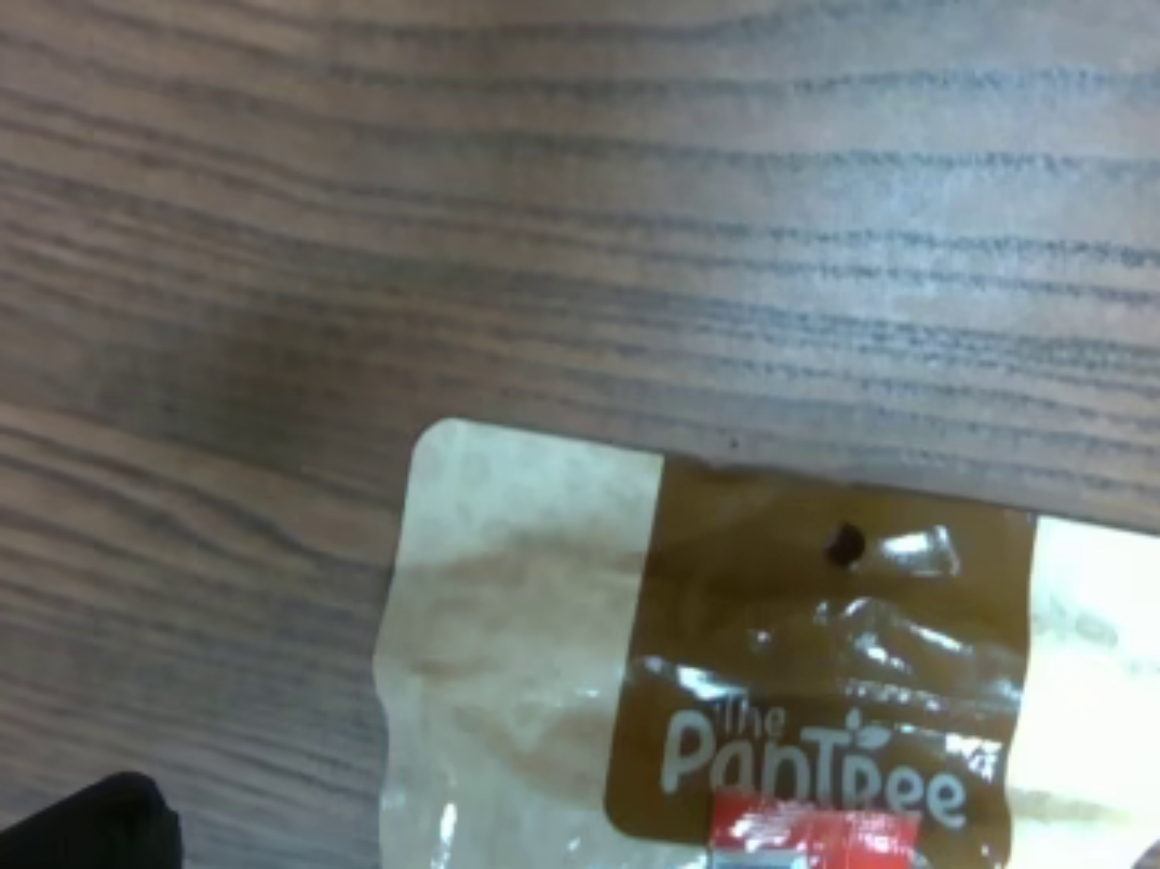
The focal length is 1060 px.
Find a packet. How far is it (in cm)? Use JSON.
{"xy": [675, 633], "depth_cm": 18.2}
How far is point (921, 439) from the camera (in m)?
0.193
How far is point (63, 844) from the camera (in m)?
0.079
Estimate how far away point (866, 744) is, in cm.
18.0
